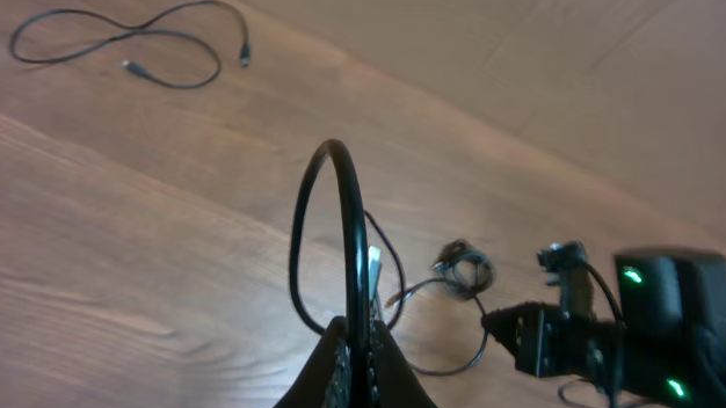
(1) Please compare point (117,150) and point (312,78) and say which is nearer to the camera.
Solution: Point (117,150).
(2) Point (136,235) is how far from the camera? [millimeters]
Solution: 460 millimeters.
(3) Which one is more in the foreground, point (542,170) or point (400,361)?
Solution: Point (400,361).
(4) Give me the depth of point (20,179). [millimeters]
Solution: 446 millimeters.
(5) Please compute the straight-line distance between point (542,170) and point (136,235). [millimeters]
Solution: 685 millimeters.
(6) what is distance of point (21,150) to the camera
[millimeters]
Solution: 459 millimeters.
